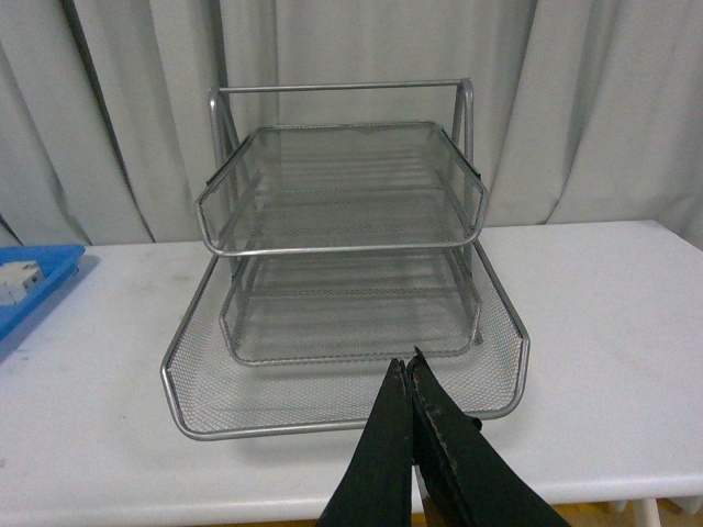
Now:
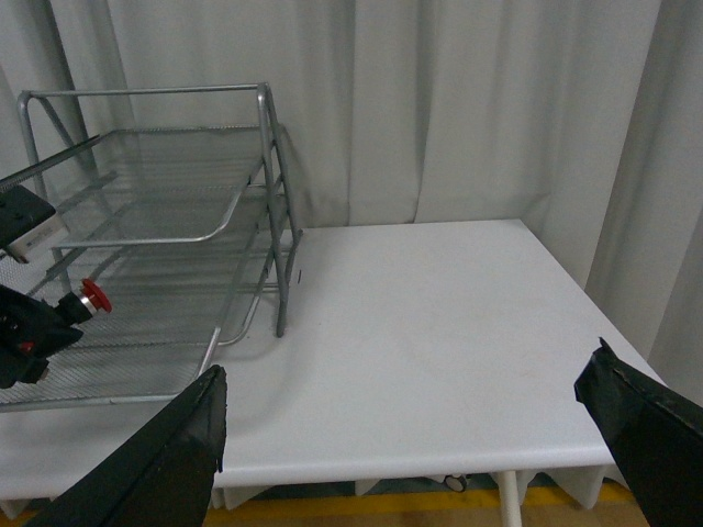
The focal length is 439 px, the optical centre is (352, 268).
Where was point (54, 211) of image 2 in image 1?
moved
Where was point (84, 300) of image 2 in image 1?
moved
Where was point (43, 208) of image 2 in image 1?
moved
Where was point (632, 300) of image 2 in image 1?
hidden
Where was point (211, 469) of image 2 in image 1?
on the gripper
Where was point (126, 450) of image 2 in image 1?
on the gripper
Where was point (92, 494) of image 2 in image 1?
on the gripper
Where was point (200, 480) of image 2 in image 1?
on the gripper
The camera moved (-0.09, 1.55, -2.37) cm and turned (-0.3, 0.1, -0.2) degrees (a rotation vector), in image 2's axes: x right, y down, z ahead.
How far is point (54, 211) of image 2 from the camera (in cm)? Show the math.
Match in image 1: it moved, so can't triangulate
Depth ≈ 28.7 cm
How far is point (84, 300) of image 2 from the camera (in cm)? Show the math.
Match in image 1: it moved, so can't triangulate
Depth ≈ 36.5 cm
